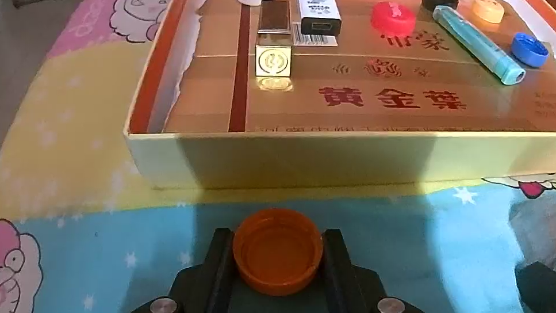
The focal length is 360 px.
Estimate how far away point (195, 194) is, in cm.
13.8
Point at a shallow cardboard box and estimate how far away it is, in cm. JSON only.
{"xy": [379, 156], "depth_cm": 12.7}
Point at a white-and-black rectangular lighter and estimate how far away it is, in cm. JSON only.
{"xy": [315, 12], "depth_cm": 21.0}
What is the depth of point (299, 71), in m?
0.184
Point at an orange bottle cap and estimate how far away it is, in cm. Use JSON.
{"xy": [278, 258], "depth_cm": 11.6}
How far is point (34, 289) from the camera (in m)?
0.106
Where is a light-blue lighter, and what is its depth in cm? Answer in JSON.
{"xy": [476, 37], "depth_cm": 20.3}
